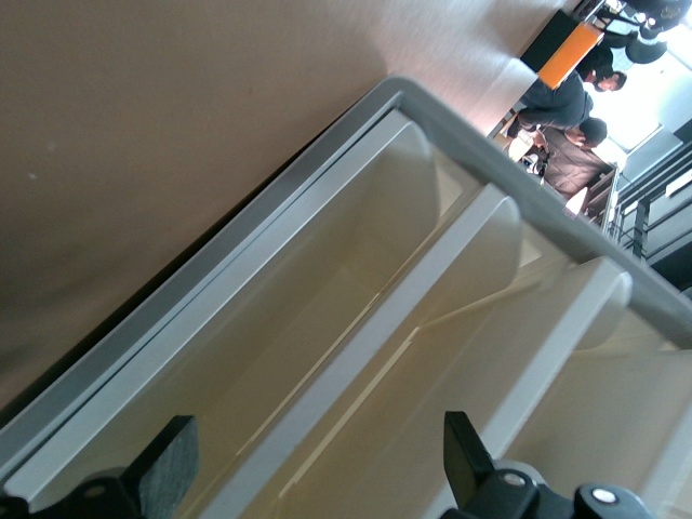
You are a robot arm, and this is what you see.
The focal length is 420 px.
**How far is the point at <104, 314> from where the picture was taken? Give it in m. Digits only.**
0.170

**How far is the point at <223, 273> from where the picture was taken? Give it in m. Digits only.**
0.185

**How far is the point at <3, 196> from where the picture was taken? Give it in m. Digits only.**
0.092

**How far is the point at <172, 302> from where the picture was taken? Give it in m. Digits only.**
0.178

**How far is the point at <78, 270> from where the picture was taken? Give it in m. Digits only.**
0.134

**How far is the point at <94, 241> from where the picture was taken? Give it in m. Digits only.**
0.129

